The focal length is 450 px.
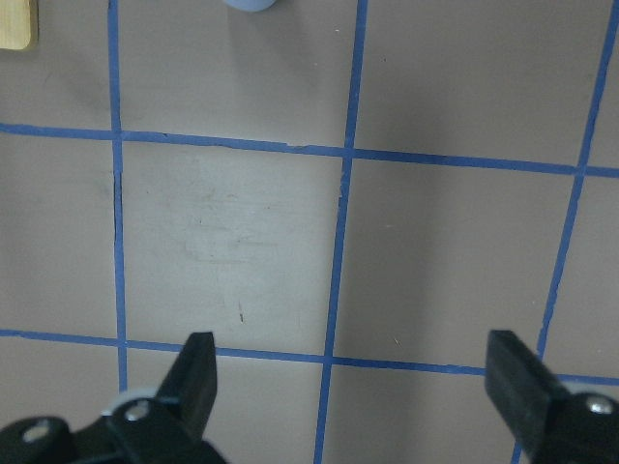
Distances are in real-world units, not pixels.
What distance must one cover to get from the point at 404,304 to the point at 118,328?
0.327 meters

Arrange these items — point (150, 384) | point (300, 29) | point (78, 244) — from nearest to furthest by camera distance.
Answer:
point (300, 29) → point (78, 244) → point (150, 384)

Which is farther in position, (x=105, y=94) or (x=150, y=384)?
(x=150, y=384)

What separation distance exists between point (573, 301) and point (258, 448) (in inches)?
15.96

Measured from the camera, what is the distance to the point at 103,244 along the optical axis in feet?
1.619

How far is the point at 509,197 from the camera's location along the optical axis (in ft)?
1.548

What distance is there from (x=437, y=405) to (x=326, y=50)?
41.6cm

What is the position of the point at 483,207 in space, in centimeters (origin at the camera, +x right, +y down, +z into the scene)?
(17.4, -2.4, 47.5)

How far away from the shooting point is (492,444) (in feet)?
1.793

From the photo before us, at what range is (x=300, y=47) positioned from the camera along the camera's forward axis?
17.32 inches

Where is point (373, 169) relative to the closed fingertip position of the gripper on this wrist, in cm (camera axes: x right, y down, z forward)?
(4.7, -10.2, 30.8)

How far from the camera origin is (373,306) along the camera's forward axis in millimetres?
506

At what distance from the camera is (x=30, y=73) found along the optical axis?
45.1cm

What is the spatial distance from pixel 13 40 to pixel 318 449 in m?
0.554

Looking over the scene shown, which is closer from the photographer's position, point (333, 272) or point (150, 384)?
point (333, 272)

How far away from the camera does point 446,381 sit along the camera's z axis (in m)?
0.526

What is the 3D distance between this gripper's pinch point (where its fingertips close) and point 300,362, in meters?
0.384

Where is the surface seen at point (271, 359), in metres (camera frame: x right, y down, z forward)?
(-0.053, 0.149, 0.524)

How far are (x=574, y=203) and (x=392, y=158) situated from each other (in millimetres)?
197

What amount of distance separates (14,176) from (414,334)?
466 millimetres

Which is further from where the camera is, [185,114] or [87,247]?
[87,247]

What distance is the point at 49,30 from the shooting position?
440 millimetres

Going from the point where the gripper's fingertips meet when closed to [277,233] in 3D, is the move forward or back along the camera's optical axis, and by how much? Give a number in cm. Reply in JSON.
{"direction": "forward", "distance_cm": 32.7}

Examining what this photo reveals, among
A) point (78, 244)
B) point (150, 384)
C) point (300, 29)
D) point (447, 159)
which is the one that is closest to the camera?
point (300, 29)

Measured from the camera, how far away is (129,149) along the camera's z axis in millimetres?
468

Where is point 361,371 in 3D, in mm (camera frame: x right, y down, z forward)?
(51, 164, 526)

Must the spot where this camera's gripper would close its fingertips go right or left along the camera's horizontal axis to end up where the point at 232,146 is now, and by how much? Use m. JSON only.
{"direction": "left", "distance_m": 0.098}
